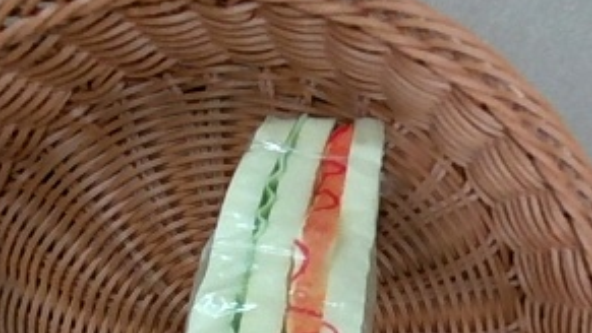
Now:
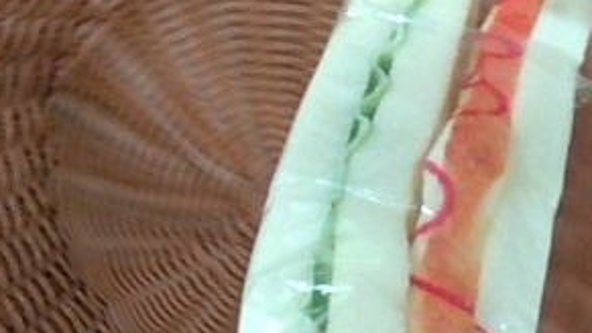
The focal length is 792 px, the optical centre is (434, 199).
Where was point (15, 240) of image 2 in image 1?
out of view
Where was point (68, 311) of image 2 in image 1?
out of view
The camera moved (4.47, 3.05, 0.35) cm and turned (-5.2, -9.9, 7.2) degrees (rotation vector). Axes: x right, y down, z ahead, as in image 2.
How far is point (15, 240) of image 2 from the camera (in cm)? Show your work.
In image 1: out of view, so can't triangulate
Estimated depth ≈ 32.8 cm
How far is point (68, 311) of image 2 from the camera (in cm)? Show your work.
In image 1: out of view, so can't triangulate
Estimated depth ≈ 34.2 cm
